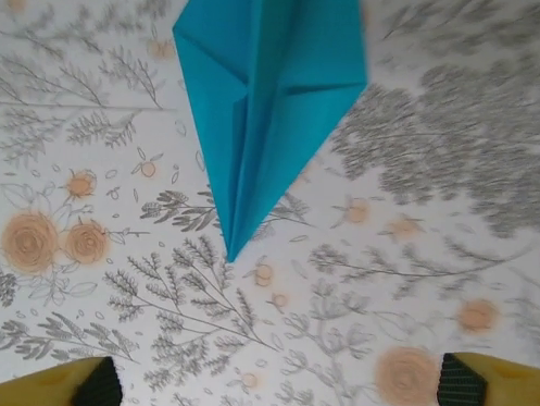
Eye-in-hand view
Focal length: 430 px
From the camera, how far is the plane located at (x=272, y=72)?
A) 25.2 centimeters B) 44.4 centimeters C) 78.2 centimeters D) 14.3 centimeters
=> A)
How far do you reckon point (x=108, y=306) is from point (x=145, y=259)?
A) 4.1 centimeters B) 2.1 centimeters C) 7.9 centimeters
=> A)
Check whether the distance from the camera to point (x=95, y=60) exceeds 60 centimeters.
A) Yes B) No
=> B)
Are the camera and point (x=399, y=297) separated by more than 30 centimeters?
A) Yes B) No
=> B)
Estimate depth: point (x=361, y=225).
A) 25.6 centimeters B) 17.8 centimeters
=> A)
In three-dimensional space, how far apart are point (x=399, y=297) and the plane located at (x=272, y=72)?
A) 67.3 centimeters B) 25.2 centimeters C) 15.4 centimeters D) 41.2 centimeters
=> C)
Tell me if point (x=446, y=112) is beyond 59 centimeters from the camera.
A) No B) Yes
=> A)
What depth would a depth sensor at the camera report for point (x=108, y=306)?
A) 43.3 centimeters B) 67.1 centimeters C) 27.9 centimeters
=> C)
